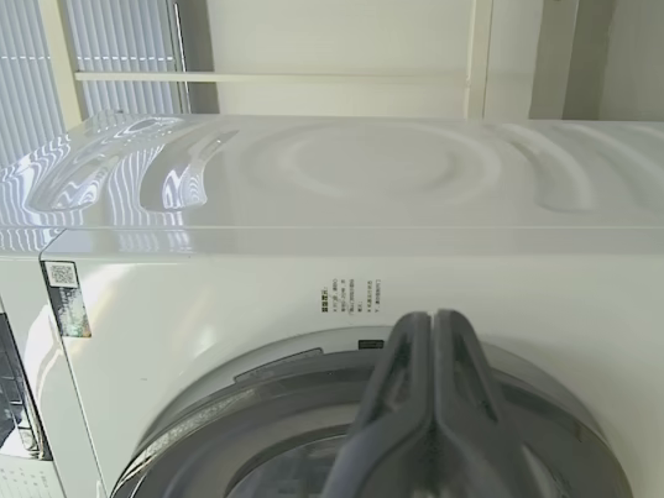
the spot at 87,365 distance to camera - 43 centimetres.
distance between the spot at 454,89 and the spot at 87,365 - 88 centimetres.
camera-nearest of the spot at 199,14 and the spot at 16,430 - The spot at 16,430.
